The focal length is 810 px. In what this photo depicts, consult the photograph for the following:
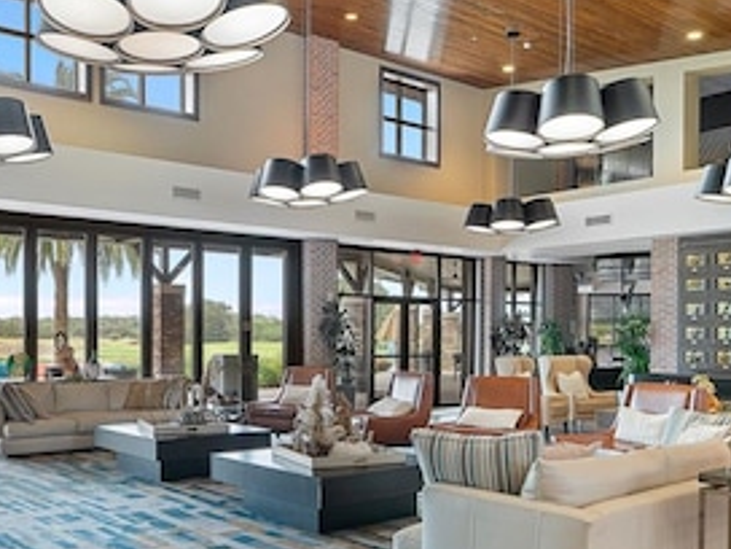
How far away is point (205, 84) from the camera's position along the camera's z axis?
36.9ft

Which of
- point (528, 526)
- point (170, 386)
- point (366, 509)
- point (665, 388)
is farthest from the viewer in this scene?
point (170, 386)

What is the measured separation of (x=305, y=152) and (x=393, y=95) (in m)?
2.30

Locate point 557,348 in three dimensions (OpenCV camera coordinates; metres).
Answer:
(3.11, 1.30, 14.40)

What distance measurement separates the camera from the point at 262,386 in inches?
494

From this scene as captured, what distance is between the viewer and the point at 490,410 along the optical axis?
8.08 meters

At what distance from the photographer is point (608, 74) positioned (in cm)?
1395

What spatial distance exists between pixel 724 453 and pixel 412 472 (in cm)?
230

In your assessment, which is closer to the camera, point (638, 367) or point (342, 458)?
point (342, 458)

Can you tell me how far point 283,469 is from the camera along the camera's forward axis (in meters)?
5.60

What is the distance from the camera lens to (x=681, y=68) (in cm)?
1321

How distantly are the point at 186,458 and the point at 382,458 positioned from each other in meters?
2.02

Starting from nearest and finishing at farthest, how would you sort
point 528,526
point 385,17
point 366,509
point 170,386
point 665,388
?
point 528,526
point 366,509
point 665,388
point 170,386
point 385,17

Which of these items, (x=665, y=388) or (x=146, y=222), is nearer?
(x=665, y=388)

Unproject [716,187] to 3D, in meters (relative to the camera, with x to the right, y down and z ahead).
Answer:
(3.71, -0.90, 9.79)

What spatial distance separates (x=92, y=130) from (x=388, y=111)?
5401 mm

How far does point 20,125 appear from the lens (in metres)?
6.22

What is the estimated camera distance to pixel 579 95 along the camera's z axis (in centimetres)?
601

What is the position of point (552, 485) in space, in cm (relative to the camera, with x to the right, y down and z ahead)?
(74, 87, 344)

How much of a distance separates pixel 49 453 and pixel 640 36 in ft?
31.2

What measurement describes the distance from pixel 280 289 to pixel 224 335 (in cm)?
129

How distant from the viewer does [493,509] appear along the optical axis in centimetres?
348

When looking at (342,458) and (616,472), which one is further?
(342,458)
